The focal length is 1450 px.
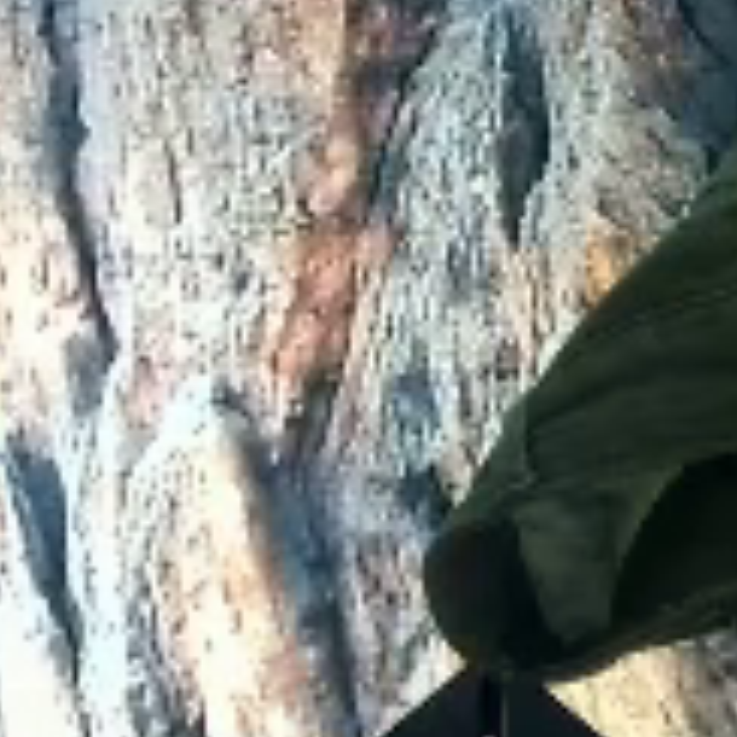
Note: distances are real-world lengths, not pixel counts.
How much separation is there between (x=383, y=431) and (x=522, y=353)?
0.167 feet

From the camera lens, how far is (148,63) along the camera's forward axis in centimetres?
43.3

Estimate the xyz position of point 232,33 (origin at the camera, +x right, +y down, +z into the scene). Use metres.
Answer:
(-0.040, -0.099, 0.441)

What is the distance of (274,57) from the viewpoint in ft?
1.451

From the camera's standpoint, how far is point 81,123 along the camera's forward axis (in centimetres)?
42.6

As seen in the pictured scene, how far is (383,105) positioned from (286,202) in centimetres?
4.4

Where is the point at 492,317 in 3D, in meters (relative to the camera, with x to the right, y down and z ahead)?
(0.038, -0.016, 0.445)

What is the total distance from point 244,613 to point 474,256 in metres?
0.129

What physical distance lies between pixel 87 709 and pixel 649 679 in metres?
0.173

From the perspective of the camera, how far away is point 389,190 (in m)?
0.444

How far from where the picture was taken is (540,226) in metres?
0.454

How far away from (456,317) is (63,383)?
11.8cm

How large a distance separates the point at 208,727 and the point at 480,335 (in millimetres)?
142

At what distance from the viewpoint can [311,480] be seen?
0.424 meters

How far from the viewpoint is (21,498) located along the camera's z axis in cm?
40.6

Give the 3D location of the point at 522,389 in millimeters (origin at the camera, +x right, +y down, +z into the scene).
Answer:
(47, 6, 444)

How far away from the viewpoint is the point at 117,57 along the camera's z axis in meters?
0.432

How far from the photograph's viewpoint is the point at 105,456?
41.2 cm
